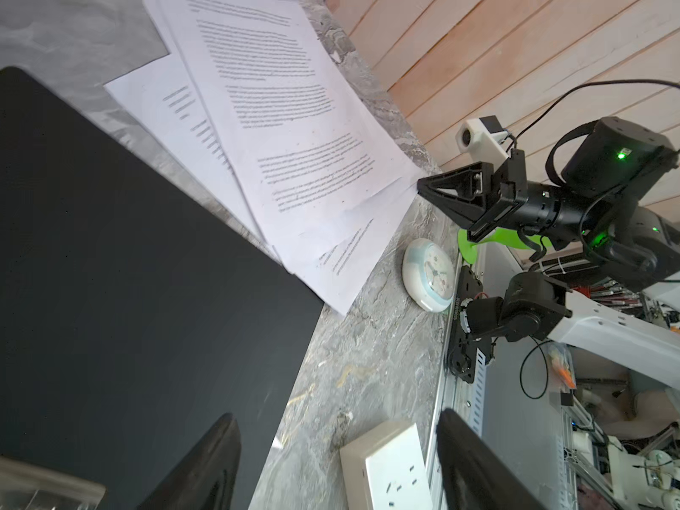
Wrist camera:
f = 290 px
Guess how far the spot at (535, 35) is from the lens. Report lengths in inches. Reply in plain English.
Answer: Its depth is about 18.6 inches.
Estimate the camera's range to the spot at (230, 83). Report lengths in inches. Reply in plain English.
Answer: Approximately 12.6 inches.
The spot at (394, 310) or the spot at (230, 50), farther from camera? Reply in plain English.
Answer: The spot at (394, 310).
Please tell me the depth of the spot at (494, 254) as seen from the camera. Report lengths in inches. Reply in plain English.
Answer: Maybe 26.5 inches.
